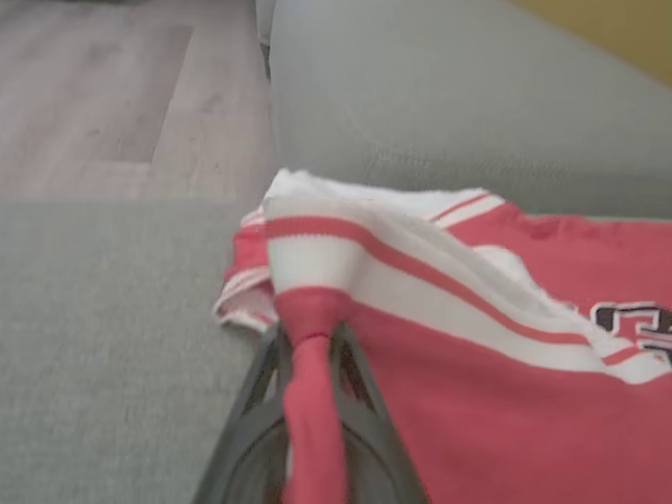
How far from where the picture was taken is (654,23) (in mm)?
898

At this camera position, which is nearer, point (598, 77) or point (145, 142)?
point (598, 77)

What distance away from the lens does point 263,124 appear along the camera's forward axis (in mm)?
1335

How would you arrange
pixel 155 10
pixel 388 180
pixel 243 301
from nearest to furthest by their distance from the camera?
1. pixel 243 301
2. pixel 388 180
3. pixel 155 10

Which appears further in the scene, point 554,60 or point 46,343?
point 554,60

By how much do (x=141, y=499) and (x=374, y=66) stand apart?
0.589m

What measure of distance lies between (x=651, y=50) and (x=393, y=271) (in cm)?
99.0

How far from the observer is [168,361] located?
179mm

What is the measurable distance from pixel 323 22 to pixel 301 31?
2.26 inches

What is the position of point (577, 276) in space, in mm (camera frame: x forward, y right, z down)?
(262, 122, 13)

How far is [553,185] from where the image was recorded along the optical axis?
20.06 inches

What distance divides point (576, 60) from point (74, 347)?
804 mm

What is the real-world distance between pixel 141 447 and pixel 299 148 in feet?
1.751

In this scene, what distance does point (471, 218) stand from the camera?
29.8 cm

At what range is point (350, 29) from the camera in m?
0.785

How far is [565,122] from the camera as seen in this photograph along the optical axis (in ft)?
1.809

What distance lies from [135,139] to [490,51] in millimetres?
808

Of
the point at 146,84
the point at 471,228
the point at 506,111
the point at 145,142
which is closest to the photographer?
the point at 471,228

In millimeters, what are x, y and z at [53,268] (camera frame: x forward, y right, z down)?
(220, -127, 7)

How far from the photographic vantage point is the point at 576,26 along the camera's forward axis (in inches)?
43.55

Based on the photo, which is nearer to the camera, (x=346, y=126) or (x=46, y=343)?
(x=46, y=343)

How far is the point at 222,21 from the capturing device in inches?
84.90

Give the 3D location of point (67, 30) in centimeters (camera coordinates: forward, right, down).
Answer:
(177.8, -94.4, -78.1)
